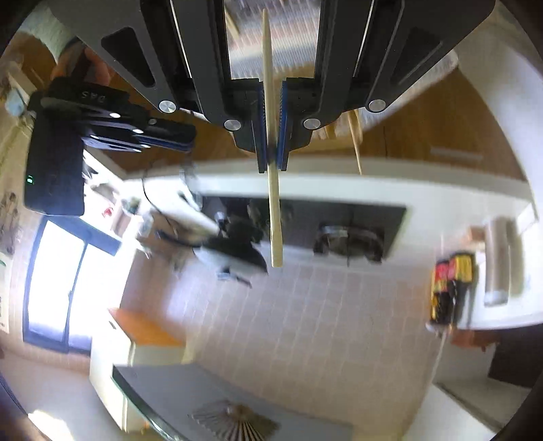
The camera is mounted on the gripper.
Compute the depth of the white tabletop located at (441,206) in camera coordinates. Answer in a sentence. As far as I can tell, the white tabletop located at (441,206) is 33.2 cm from the camera.
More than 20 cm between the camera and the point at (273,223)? No.
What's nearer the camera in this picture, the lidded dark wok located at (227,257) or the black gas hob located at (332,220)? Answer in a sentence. Measured from the camera, the closer of the lidded dark wok located at (227,257) and the black gas hob located at (332,220) is the black gas hob.
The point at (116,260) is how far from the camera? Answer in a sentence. In camera coordinates, the point at (116,260) has a depth of 125.5 cm.
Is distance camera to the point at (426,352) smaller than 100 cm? Yes.
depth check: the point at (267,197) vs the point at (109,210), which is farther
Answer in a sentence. As for the point at (267,197) and the point at (109,210), the farther away is the point at (109,210).
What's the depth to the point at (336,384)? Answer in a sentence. Relative to the camera, the point at (336,384) sits at a depth of 62.0 cm.
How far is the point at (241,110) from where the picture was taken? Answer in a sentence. Relative to the camera, the point at (241,110) sits at a depth of 6.9 cm.
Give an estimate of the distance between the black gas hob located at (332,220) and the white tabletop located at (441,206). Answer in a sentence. The distance of the black gas hob located at (332,220) from the white tabletop located at (441,206) is about 29.2 cm.
